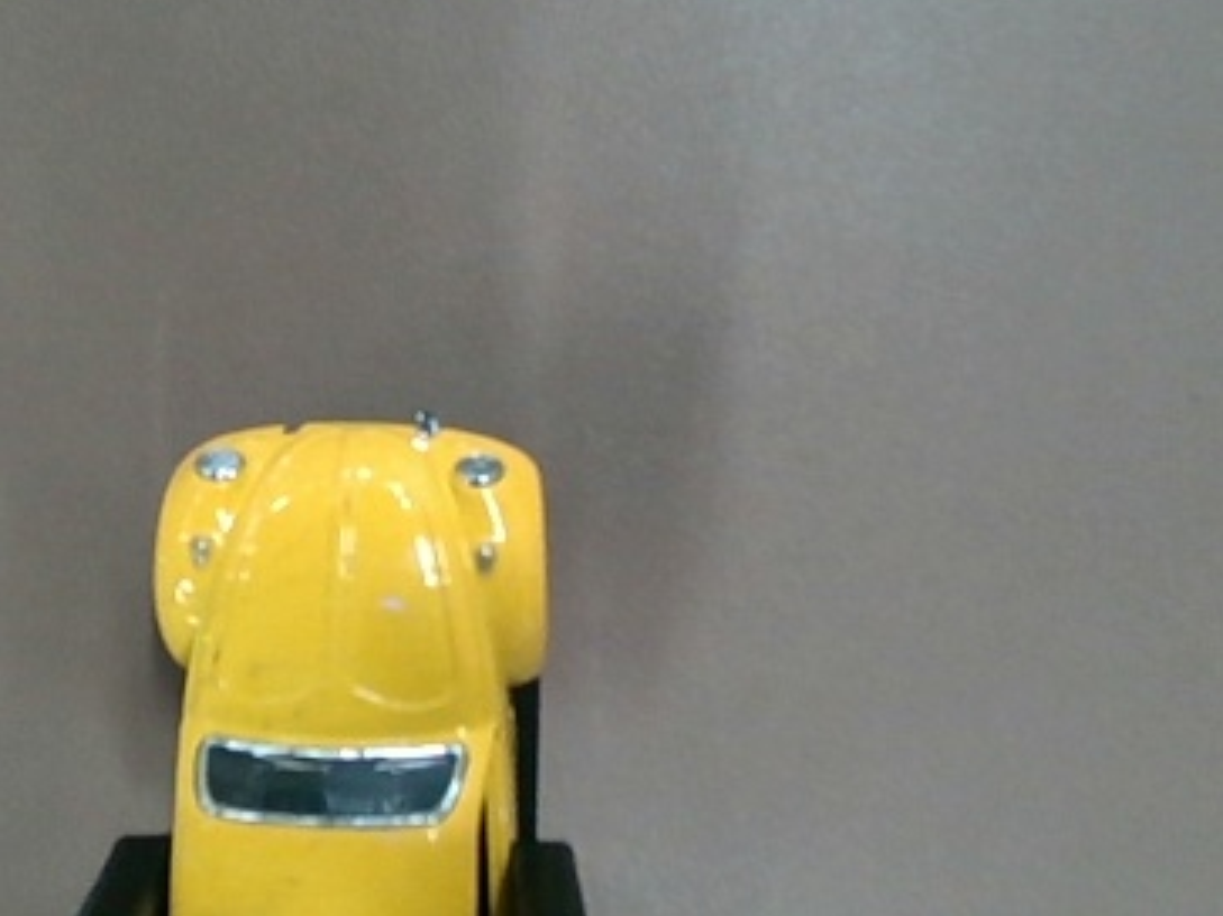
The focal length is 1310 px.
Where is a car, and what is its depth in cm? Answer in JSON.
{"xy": [348, 570], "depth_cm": 14.4}
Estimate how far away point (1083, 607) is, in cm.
17.7
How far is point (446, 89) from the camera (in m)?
0.18
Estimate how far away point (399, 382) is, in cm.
17.9
